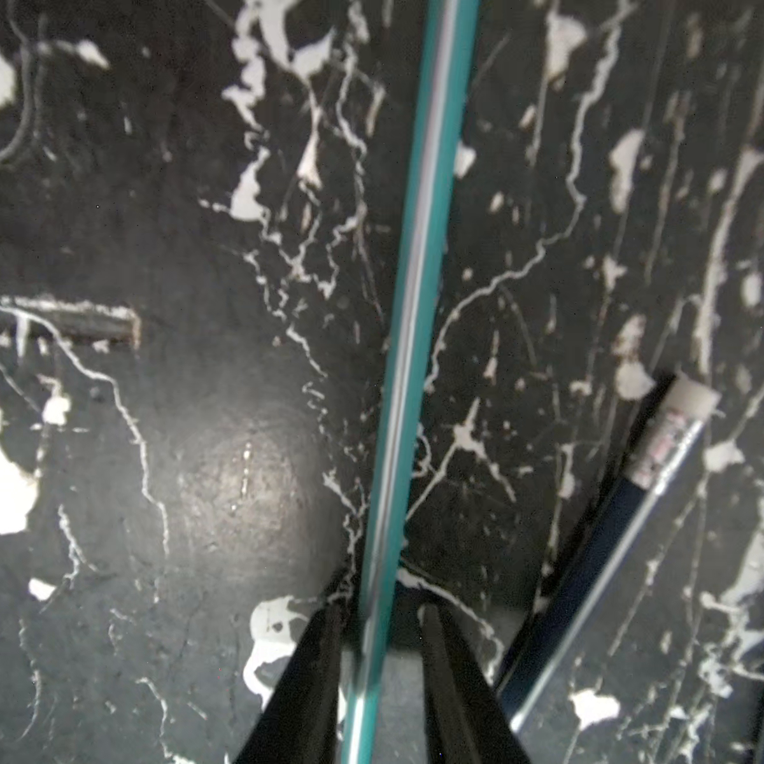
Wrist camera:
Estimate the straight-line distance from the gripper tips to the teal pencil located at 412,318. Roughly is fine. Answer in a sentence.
It's 7 cm.
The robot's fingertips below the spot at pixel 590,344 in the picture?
Yes.
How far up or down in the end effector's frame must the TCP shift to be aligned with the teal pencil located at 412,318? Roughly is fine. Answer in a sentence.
Go 6 cm up.
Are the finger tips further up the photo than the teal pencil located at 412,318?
No.
